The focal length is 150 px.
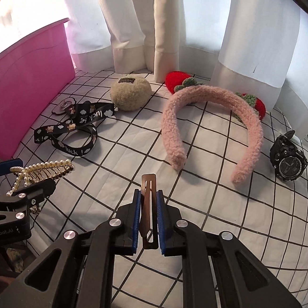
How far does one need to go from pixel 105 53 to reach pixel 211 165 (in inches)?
14.35

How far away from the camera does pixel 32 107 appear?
0.220m

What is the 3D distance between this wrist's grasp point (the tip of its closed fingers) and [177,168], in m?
0.054

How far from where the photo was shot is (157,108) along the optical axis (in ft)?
0.752

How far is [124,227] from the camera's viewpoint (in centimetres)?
7.5

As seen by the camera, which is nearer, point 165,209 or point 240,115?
point 165,209

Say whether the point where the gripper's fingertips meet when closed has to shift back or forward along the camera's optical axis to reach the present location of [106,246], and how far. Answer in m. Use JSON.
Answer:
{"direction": "back", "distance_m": 0.071}

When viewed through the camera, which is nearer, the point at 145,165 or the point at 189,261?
the point at 189,261

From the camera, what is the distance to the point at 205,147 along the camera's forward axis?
18.6cm

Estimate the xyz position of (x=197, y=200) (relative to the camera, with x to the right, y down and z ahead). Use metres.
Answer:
(0.049, 0.051, 0.150)

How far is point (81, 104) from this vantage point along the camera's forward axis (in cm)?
19.1

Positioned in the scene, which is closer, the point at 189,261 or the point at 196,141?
the point at 189,261

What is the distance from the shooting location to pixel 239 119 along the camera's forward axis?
213 millimetres

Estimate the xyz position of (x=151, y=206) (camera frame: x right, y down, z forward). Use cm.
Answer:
(-0.2, 4.2, 11.3)

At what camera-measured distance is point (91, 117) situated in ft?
0.662

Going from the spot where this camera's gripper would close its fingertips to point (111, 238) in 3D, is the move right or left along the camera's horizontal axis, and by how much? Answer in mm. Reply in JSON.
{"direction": "left", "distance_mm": 17}

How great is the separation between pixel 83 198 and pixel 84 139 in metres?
0.091

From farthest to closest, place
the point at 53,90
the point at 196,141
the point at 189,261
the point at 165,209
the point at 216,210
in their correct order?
the point at 53,90 → the point at 196,141 → the point at 216,210 → the point at 165,209 → the point at 189,261

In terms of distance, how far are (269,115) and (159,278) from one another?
1.100ft

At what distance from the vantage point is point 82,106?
7.59 inches

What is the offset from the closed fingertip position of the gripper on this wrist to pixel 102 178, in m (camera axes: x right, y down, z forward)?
(-0.058, -0.014, 0.040)

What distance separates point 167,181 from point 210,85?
0.212m

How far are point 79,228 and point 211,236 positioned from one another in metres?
0.139

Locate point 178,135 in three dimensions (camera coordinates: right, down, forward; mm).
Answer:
(29, -22, 170)

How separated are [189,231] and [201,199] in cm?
8.8

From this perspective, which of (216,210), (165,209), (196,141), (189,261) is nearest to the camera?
(189,261)

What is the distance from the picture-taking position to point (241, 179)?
0.450ft
